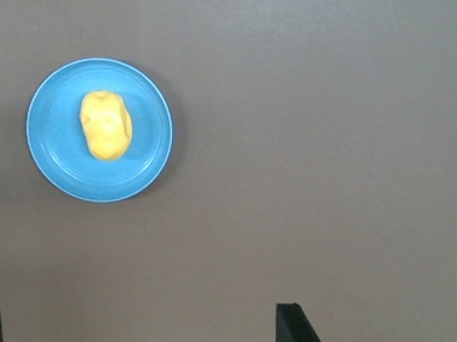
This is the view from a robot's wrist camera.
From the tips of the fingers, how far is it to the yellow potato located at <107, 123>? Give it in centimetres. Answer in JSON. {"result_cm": 44.4}
